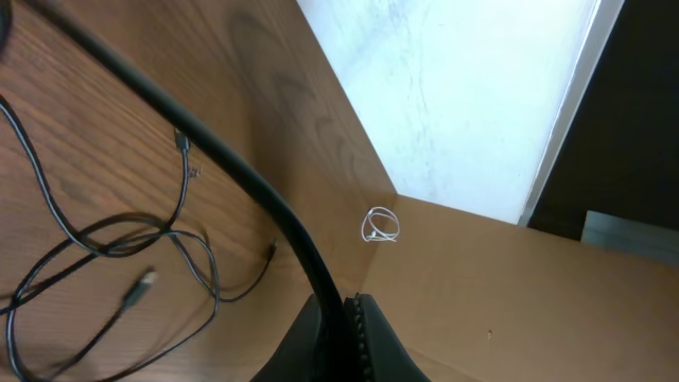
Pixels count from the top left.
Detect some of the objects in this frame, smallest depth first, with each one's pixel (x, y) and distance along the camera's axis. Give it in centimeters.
- black USB cable: [25, 292], 28.3 cm
- white coiled cable: [377, 235], 102.4 cm

